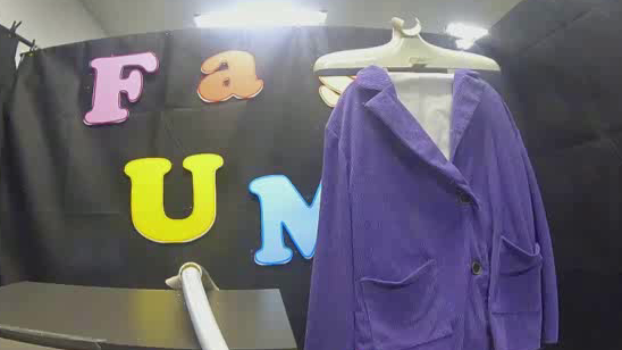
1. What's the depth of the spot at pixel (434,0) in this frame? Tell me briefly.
The spot at pixel (434,0) has a depth from the camera of 273.1 cm.
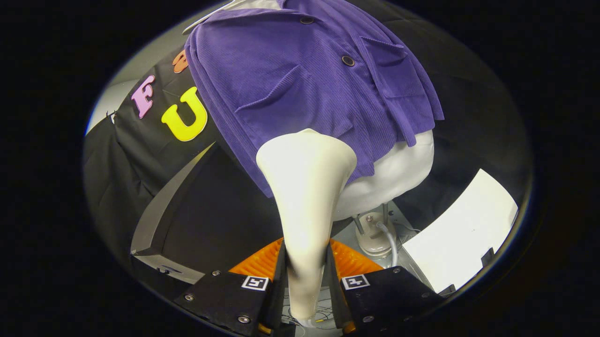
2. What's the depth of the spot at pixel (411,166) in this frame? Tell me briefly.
The spot at pixel (411,166) has a depth from the camera of 26.5 cm.
